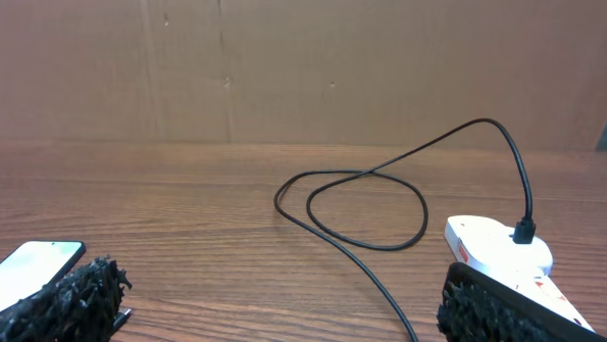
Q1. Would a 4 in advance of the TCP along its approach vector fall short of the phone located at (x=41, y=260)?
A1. yep

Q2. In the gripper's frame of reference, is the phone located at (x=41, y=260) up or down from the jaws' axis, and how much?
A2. Shift 6.9 in down.

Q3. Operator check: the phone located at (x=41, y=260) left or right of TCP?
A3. My answer: left.

